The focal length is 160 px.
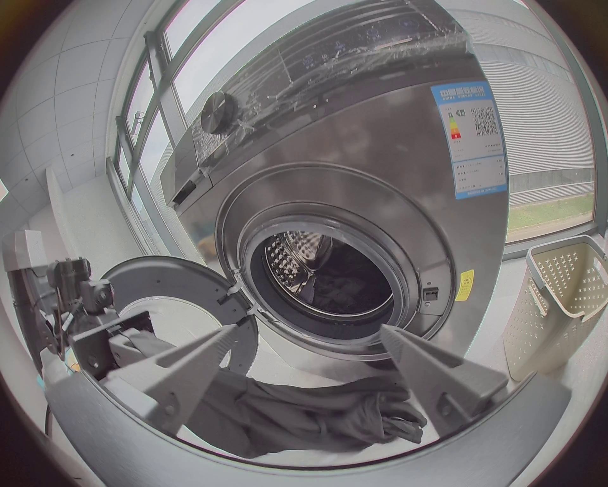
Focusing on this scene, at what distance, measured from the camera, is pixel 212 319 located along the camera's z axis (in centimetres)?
33.4

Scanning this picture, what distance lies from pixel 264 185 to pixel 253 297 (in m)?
0.29

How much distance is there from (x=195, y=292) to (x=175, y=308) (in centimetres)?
5.7

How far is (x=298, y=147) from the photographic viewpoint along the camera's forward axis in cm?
16.6

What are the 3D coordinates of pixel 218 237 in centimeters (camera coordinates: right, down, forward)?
(-17.6, -1.2, 31.7)

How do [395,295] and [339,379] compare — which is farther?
[339,379]

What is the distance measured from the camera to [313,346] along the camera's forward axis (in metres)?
0.40

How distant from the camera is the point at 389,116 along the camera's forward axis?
116mm

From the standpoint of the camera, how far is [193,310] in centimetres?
30.7

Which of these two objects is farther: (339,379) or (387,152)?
(339,379)

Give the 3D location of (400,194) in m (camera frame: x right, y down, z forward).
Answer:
(0.099, -0.050, 0.151)

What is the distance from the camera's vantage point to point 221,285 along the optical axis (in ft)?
1.13

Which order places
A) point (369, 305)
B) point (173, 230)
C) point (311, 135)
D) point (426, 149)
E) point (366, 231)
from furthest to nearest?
point (173, 230), point (369, 305), point (366, 231), point (311, 135), point (426, 149)

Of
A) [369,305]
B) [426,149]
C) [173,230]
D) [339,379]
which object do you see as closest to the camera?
[426,149]

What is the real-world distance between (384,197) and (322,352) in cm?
41.2

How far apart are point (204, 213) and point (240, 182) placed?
5.17 inches

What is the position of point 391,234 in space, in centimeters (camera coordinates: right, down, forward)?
(10.4, -1.0, 18.3)

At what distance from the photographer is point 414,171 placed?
0.13 meters

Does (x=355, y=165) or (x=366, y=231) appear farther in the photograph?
(x=366, y=231)

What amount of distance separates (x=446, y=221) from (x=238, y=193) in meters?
0.27

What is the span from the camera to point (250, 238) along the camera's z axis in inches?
11.09

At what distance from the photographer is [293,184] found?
19.8 cm

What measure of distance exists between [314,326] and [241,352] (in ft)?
0.69
